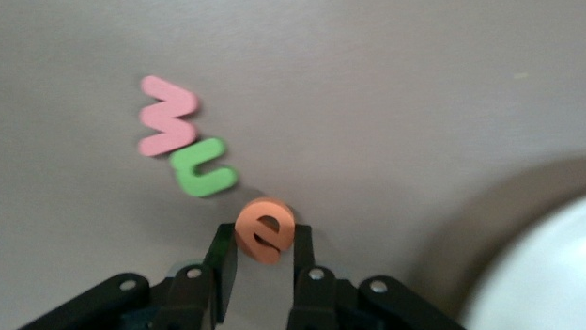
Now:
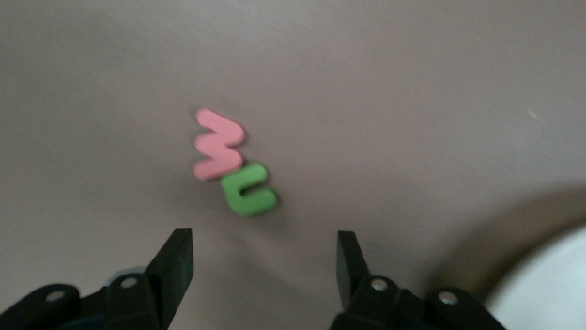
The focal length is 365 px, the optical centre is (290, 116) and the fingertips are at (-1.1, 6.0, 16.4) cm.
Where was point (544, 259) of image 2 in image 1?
[537, 238]
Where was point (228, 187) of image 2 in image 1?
[179, 165]
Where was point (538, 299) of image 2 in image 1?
[527, 288]
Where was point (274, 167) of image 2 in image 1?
[233, 142]
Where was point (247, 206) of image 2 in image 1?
[201, 186]
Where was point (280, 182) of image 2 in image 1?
[239, 158]
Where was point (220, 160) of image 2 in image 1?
[169, 134]
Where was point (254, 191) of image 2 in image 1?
[209, 169]
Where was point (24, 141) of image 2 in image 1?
out of view
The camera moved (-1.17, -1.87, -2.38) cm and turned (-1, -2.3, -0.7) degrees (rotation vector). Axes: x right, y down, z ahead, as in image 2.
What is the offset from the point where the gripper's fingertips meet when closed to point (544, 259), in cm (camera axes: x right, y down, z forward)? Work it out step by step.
In image 1: (537, 238)
Lens distortion: small
Corrected for the turn = (537, 238) rotated by (1, 2.3, 0.7) degrees = (556, 237)
Shift in y = 237 − 259 = -22 px
Pixels from centre = 237 − 116 = 121 px
Depth = (focal length × move down − pixels from centre × move ahead) / shift = (365 × (-1.87) − 121 × (-2.38)) / (-22) = (-682.55 − (-287.98)) / (-22) = -394.57 / (-22) = 17.9 cm
Right of the camera ≈ 12.6 cm
Down from the camera ≈ 7.2 cm
From the fingertips = (right, down, depth) − fingertips = (12.6, 7.2, 17.9) − (-1.1, 6.0, 16.4) = (13.7, 1.2, 1.5) cm
Is that point where the fingertips would close? no
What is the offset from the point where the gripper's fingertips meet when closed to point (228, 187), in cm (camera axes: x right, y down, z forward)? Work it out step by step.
In image 1: (179, 165)
Lens distortion: small
Corrected for the turn = (179, 165) rotated by (1, 2.3, 0.7) degrees = (195, 157)
Shift in x = 195 − 228 = -33 px
Pixels from centre = 195 − 290 = -95 px
Depth = (focal length × move right − pixels from centre × move ahead) / shift = (365 × (-1.17) − (-95) × (-2.38)) / (-33) = (-427.05 − 226.1) / (-33) = -653.15 / (-33) = 19.8 cm
Right of the camera = (x − centre x) × depth / focal length = (228 − 290) × 19.8 / 365 = -3.4 cm
Down from the camera = (y − centre y) × depth / focal length = (187 − 116) × 19.8 / 365 = 3.9 cm
From the fingertips = (right, down, depth) − fingertips = (-3.4, 3.9, 19.8) − (-1.1, 6.0, 16.4) = (-2.3, -2.1, 3.4) cm
Is that point where the fingertips would close? no
